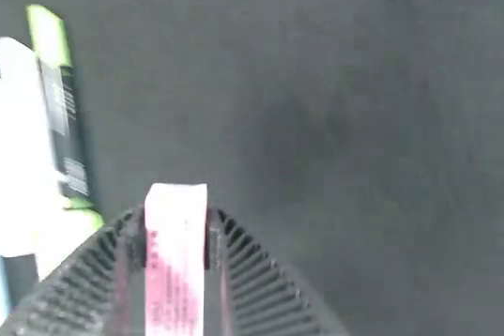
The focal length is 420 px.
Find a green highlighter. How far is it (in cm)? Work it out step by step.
Pixel: (48, 32)
Endpoints: (48, 122), (78, 116)
Apparent span = √((78 − 48)² + (122 − 116)²) = 31 px
Real span ≈ 1.5 cm
Depth = focal length × real span / apparent span = 420 × 1.5 / 31 = 20.3 cm
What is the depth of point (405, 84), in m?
0.23
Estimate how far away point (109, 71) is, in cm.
21.9
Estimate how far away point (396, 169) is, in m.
0.23
